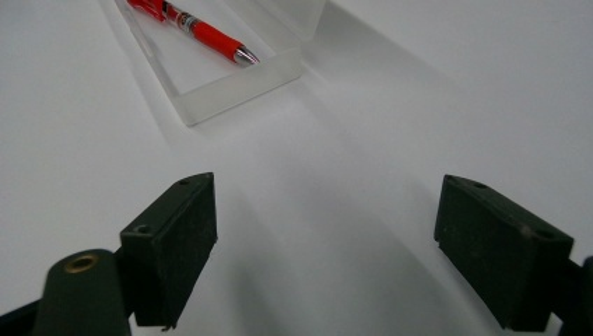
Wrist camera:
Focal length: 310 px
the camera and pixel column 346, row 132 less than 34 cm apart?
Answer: Yes
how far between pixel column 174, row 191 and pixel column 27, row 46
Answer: 212 mm
